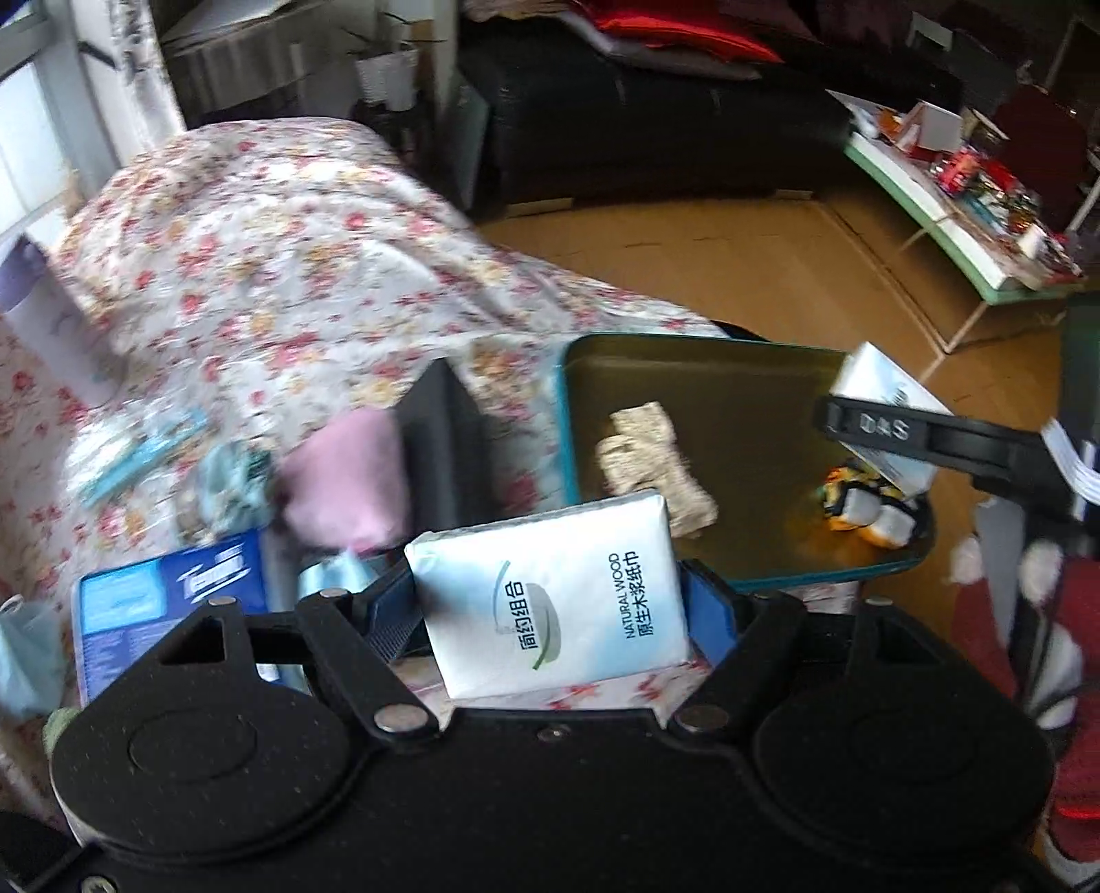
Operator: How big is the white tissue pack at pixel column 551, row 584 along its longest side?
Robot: Approx. 0.068 metres.
